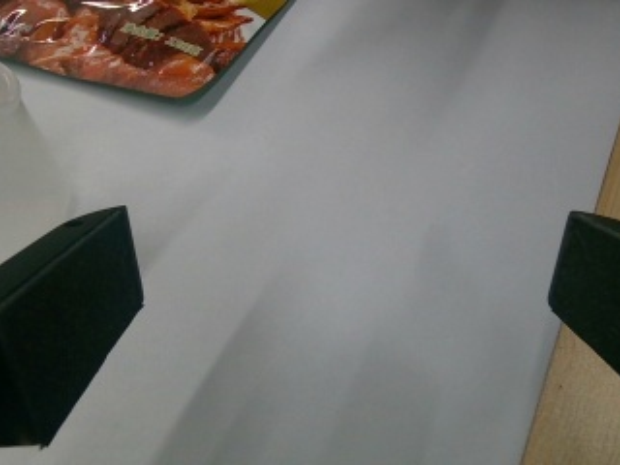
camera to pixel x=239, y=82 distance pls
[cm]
20.1cm
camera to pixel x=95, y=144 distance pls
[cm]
18.2cm
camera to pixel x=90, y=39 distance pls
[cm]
21.0cm
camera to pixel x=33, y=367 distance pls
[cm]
6.2cm
